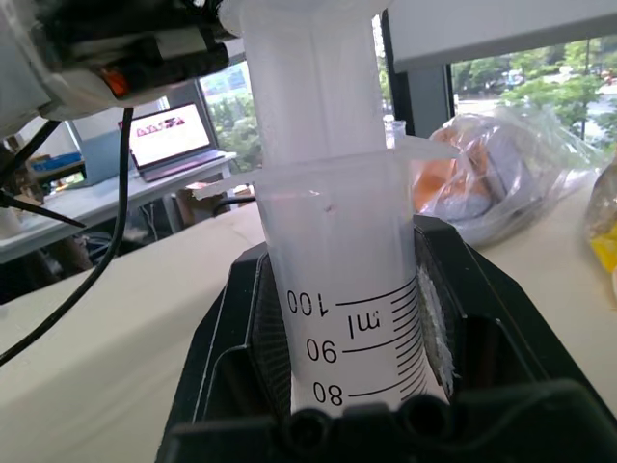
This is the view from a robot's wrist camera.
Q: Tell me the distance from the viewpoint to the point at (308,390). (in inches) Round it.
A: 3 in
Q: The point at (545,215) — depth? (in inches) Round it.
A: 16 in
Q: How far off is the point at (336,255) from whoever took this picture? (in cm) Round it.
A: 7 cm
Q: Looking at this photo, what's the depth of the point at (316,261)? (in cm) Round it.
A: 8 cm
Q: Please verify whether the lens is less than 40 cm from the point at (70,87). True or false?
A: true
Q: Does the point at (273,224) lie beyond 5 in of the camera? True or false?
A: false
